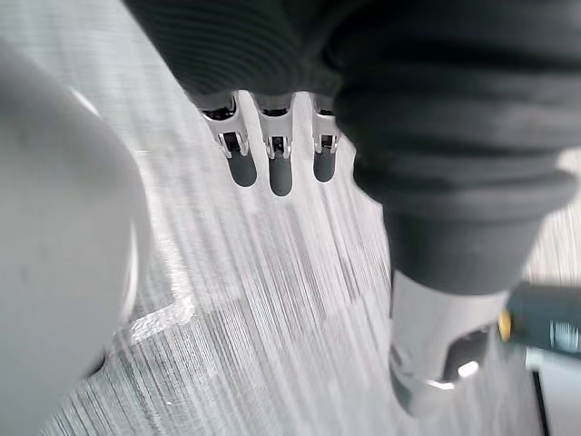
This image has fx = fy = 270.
Operator: How much distance separates the camera from the surface at column 189, row 266?
A: 523 millimeters B: 737 millimeters
Robot: A: 523 millimeters
Operator: Give me the range from the camera to the surface at column 205, row 300.
A: 541 millimeters B: 250 millimeters C: 1169 millimeters D: 2527 millimeters
Robot: A: 541 millimeters
Operator: how far away is the surface at column 134, row 109 from the surface at column 396, row 267
A: 545 millimeters B: 954 millimeters
Robot: A: 545 millimeters
